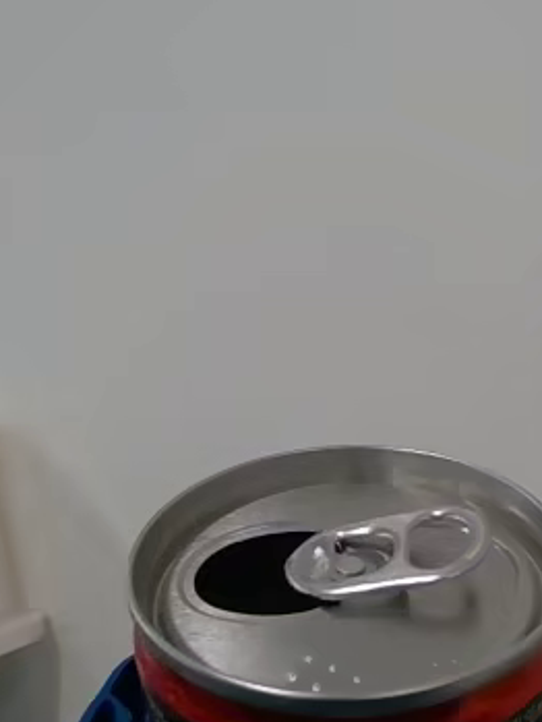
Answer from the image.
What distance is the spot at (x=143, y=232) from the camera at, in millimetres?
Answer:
609 mm.
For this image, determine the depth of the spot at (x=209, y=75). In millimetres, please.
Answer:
549 mm.
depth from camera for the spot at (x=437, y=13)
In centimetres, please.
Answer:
43.8 cm.
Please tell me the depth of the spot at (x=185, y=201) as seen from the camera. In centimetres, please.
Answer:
57.6 cm.
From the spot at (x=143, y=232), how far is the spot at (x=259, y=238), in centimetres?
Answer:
12.2 cm.
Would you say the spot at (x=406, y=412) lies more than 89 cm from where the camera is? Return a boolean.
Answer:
False
